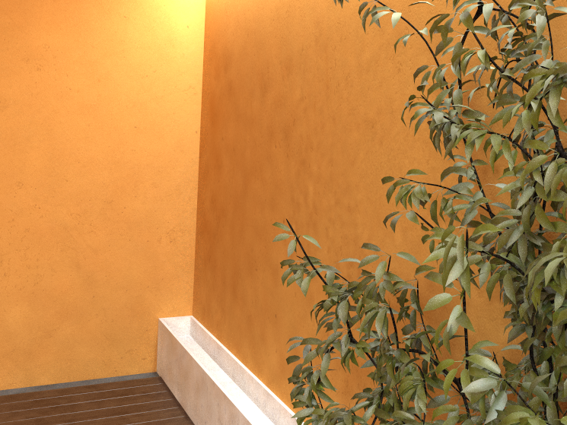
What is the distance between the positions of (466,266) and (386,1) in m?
1.55

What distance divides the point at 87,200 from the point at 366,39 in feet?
8.29

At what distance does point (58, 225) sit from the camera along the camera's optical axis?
4548 millimetres

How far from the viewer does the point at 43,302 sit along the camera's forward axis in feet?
15.0

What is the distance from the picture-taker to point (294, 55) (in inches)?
135

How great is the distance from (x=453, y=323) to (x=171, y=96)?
360 centimetres

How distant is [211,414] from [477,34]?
8.62ft

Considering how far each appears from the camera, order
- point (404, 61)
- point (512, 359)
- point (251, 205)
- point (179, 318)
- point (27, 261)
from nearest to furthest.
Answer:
point (512, 359)
point (404, 61)
point (251, 205)
point (27, 261)
point (179, 318)

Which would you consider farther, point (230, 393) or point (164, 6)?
point (164, 6)

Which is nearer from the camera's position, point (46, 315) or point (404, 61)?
point (404, 61)

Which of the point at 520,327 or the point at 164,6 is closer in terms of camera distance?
the point at 520,327

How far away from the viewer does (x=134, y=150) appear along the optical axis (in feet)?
15.3

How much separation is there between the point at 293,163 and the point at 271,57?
25.9 inches

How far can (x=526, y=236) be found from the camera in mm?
1642

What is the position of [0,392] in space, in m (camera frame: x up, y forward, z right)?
(-1.17, 4.52, -1.83)

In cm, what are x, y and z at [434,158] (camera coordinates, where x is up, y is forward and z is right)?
(19, 239, 54)

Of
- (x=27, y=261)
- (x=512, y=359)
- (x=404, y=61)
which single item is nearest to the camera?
(x=512, y=359)

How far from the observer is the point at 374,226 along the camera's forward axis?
109 inches

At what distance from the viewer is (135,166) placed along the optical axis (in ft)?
15.4

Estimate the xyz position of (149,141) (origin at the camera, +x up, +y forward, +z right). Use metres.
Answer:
(0.50, 4.71, -0.92)

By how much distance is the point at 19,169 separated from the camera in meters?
4.40

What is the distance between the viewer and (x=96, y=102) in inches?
178

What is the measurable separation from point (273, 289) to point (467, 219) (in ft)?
6.43
